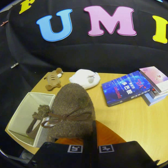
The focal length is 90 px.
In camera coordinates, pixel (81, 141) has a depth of 82 mm.
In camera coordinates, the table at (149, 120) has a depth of 318 mm.
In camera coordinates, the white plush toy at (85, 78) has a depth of 529 mm.
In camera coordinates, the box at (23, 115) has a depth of 360 mm.
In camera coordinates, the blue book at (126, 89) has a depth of 441 mm.
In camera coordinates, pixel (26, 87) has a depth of 995 mm.
